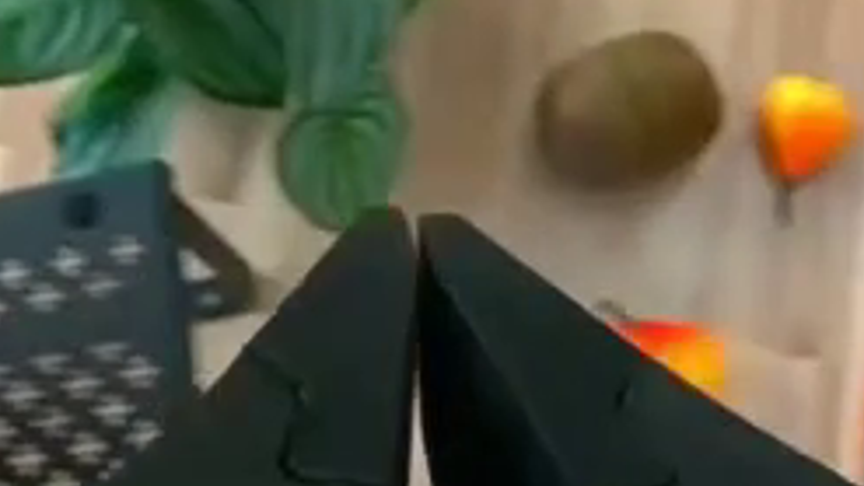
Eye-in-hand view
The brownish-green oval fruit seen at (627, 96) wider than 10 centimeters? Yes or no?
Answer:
no
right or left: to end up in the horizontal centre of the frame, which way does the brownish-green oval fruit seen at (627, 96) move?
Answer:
left
